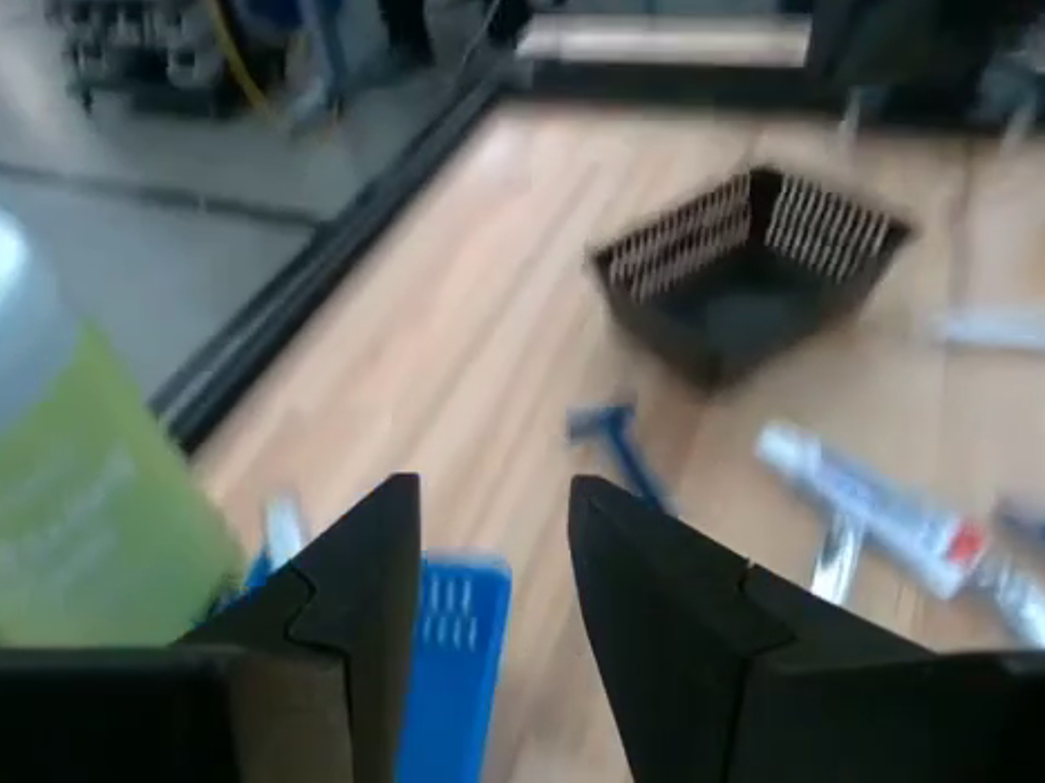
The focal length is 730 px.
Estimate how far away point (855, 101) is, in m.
0.565
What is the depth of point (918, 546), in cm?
32.0
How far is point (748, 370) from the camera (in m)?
0.405
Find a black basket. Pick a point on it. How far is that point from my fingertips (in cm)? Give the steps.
Where the fingertips would meet: pixel (500, 514), depth ≈ 11.0 cm
Black basket: pixel (728, 278), depth ≈ 47.0 cm
Ahead = object depth − fingertip depth = 47.0 − 11.0 = 36.0 cm
Right of the fingertips ≈ 18.2 cm
Down from the fingertips ≈ -9.0 cm
Straight-line distance = √(ahead² + right² + down²) = √(36.0² + 18.2² + (-9.0)²) = 41.3 cm
